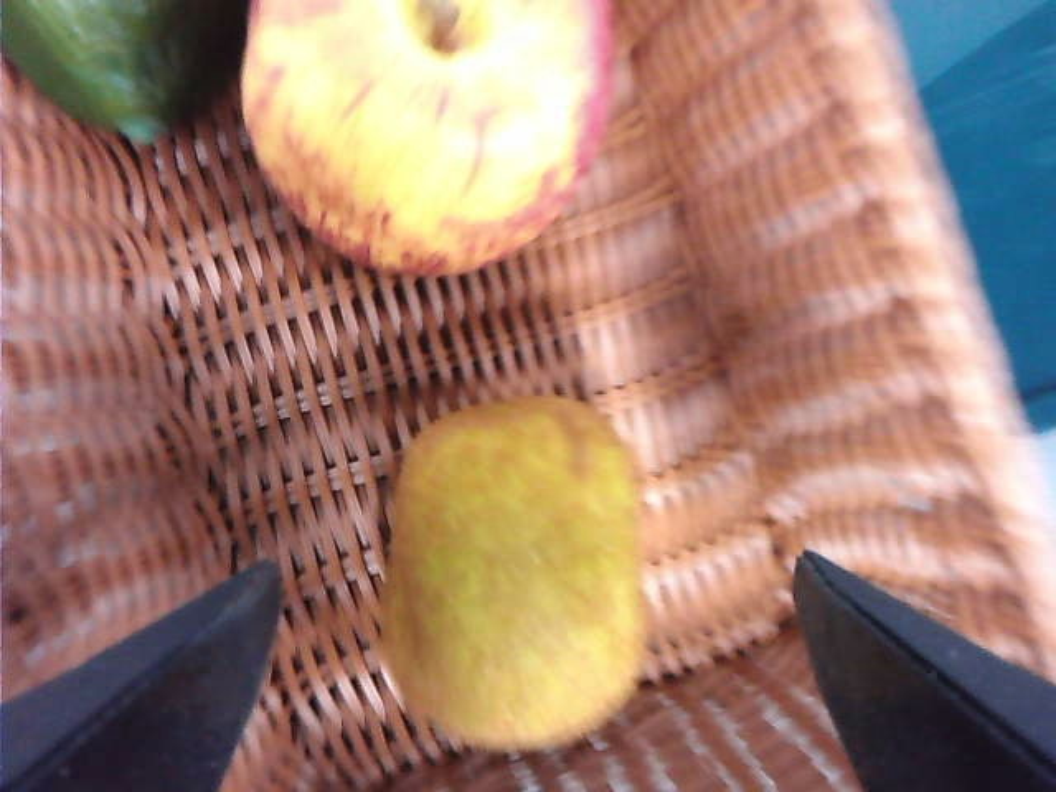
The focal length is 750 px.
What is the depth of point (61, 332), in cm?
15.6
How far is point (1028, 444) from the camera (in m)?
0.212
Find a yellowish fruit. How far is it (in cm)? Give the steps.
Location: (513, 570)
Opposite edges: (513, 398), (513, 749)
Span in pixels = 749 - 398 = 351 px
True span ≈ 6.8 cm
Distance from the camera = focal length · true span / span in pixels = 750 · 6.8 / 351 = 14.5 cm
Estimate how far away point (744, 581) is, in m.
0.195
